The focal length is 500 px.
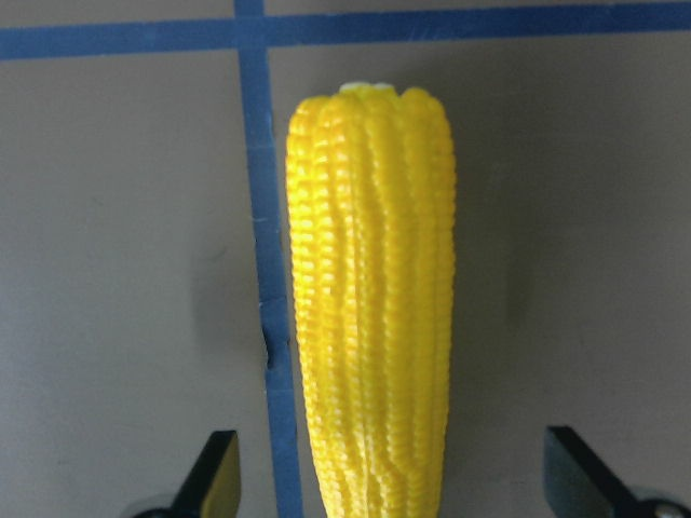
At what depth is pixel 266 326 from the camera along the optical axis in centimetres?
18.3

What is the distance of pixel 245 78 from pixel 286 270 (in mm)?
67

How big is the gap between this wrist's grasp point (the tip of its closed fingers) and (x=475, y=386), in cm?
5.0

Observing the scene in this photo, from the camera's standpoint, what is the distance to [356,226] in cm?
13.6

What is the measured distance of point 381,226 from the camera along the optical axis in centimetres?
13.6

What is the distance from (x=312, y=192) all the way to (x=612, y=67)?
0.386ft

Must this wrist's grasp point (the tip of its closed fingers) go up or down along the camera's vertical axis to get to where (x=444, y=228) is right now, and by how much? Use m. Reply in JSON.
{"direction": "up", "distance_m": 0.067}

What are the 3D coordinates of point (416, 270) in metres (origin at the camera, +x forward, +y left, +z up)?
(0.141, -0.019, -0.003)

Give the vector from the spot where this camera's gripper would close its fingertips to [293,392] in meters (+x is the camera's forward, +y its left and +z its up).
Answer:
(0.028, 0.033, 0.008)

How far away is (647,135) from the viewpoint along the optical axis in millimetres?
179

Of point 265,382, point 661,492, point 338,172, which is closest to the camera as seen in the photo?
point 338,172

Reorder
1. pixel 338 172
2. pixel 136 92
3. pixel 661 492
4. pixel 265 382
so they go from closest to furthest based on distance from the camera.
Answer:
pixel 338 172 → pixel 136 92 → pixel 265 382 → pixel 661 492

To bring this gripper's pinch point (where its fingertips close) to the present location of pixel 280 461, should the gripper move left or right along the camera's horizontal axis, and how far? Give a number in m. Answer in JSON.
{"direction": "left", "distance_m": 0.039}

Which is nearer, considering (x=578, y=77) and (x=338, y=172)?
(x=338, y=172)

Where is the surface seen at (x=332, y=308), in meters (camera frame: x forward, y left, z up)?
(0.144, 0.005, -0.014)

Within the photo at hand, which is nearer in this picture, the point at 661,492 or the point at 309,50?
the point at 309,50

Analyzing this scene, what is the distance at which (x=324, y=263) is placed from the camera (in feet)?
0.47

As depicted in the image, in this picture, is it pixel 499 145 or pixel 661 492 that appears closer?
pixel 499 145

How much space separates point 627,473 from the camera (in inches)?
8.03

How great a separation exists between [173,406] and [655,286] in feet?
0.61

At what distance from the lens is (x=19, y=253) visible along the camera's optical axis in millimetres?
172

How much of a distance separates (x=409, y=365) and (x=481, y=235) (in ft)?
0.20

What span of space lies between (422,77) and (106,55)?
0.10m

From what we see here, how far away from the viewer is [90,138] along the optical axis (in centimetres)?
16.6

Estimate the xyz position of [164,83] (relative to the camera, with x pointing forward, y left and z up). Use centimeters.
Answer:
(16.5, 6.1, 5.8)

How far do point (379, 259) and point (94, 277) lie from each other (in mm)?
105

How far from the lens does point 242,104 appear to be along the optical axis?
16.8 cm
